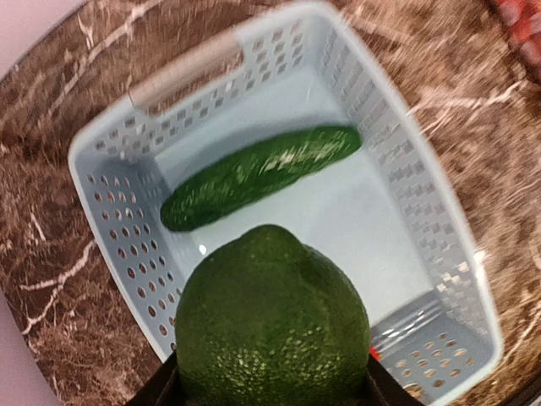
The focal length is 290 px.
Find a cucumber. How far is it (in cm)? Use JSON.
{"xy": [258, 173], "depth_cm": 20.9}
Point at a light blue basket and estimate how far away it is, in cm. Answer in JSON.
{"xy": [439, 220], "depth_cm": 16.8}
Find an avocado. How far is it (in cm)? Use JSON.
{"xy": [270, 325], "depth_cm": 6.6}
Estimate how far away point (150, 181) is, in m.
0.250
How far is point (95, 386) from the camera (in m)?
0.257
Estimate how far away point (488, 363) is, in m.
0.144
